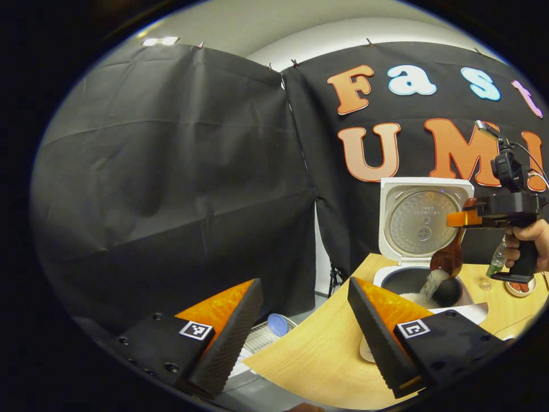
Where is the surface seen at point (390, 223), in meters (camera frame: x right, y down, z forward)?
(0.284, 0.049, 0.385)

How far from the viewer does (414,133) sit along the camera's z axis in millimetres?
555

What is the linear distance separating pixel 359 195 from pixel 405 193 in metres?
0.59

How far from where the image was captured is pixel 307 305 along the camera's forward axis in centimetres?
124.4

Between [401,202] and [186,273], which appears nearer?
[401,202]

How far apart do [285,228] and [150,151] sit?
0.73 meters

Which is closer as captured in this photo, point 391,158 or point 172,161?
point 172,161

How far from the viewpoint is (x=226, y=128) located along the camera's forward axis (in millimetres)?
691

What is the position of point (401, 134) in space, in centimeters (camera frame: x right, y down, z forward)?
(54.9, -36.8, 60.9)

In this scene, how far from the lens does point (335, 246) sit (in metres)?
1.13

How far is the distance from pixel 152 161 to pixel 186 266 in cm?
41.1

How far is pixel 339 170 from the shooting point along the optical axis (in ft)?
3.23

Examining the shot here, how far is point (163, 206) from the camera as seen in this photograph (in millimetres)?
509

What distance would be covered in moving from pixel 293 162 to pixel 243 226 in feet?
1.69

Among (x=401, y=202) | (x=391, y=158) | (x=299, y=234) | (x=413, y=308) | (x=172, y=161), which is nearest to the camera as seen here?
(x=413, y=308)

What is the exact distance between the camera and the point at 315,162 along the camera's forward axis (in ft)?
3.44

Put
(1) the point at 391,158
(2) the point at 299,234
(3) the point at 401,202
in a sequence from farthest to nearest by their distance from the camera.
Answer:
(2) the point at 299,234, (1) the point at 391,158, (3) the point at 401,202

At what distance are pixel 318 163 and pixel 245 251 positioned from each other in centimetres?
70.1

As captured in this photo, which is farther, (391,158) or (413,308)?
(391,158)

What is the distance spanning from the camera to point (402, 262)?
393mm

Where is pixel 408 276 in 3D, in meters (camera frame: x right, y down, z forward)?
(0.359, 0.223, 0.366)

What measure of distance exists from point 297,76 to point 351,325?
5.033 ft

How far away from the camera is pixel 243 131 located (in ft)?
2.48
